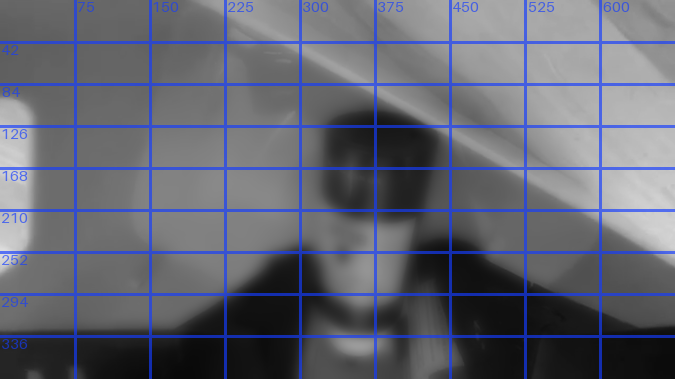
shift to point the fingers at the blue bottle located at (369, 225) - Left 0.2 centimetres, up 1.7 centimetres
